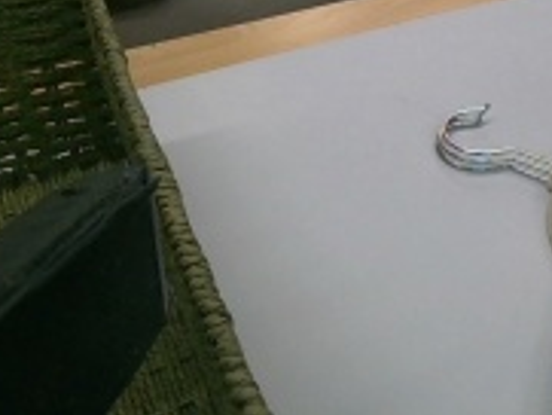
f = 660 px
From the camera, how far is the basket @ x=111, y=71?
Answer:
Roughly 27.4 cm from the viewpoint.
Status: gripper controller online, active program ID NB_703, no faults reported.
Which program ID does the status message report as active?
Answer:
The active program ID is NB_703.
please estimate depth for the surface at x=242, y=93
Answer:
46.1 cm, roughly.
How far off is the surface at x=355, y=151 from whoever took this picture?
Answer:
About 40.4 cm.
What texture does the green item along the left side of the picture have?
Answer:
It has a woven texture with a braided-looking rim.
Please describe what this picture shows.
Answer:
The picture shows part of a green woven basket with a dark object at its left, beside a plain white surface on which curved metal hooks are visible at the right.
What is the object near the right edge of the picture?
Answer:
It is a set of shiny, silver-coloured metal hooks, resembling the tops of clothes hangers.
